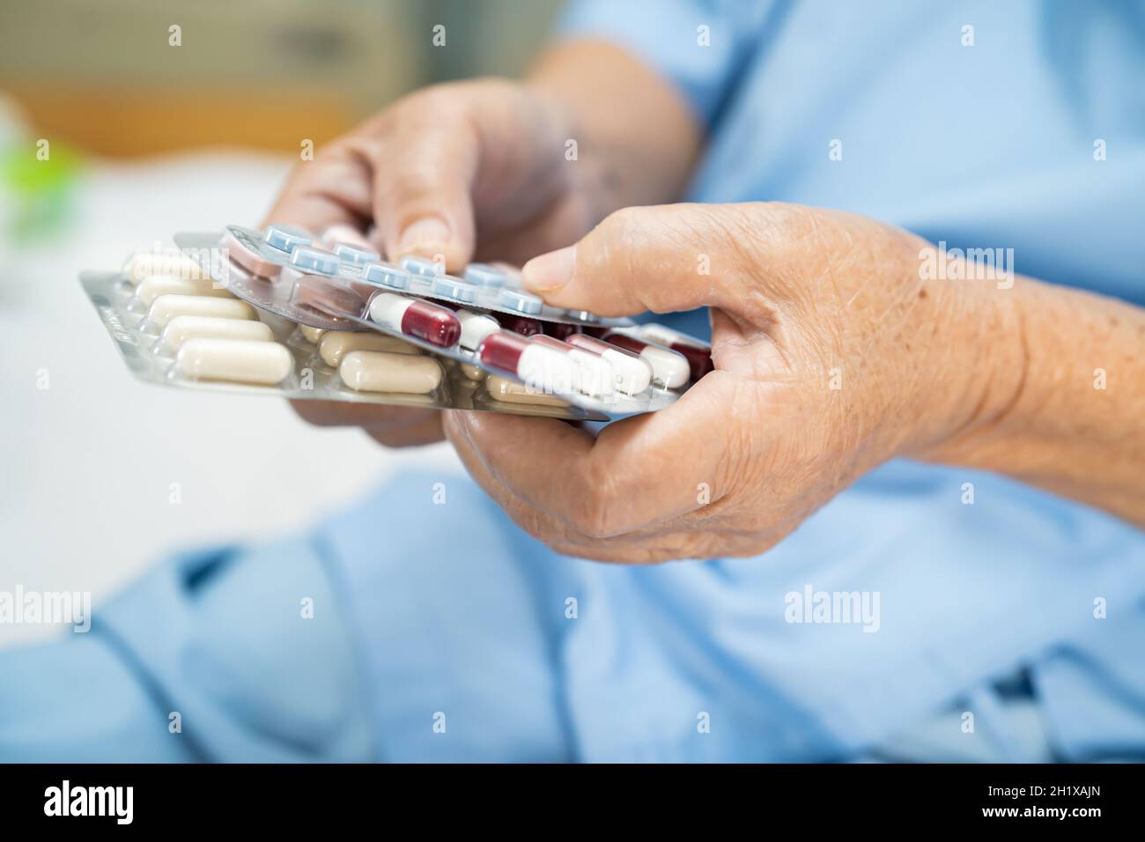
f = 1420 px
Range to the point at <773, 338>? Use mm. Format: JSON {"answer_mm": 260}
Is the cream colored capsule at <233, 361> further away from the camera than the point at <195, 661>? Format: JSON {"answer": false}
The point at <529, 721> or the red and white capsule at <529, 362>: which one is farther away from the camera? Format: JSON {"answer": "point at <529, 721>"}
Compute the norm of the vector from the cream colored capsule at <233, 361> to the red and white capsule at <529, 362>. Use mm. Format: JSON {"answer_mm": 49}
The point at <499, 117> — depth? Use mm. Format: JSON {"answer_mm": 342}
Find the distance between the point at <529, 721> and the point at <195, 661>. Use mm. Format: JSON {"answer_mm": 77}
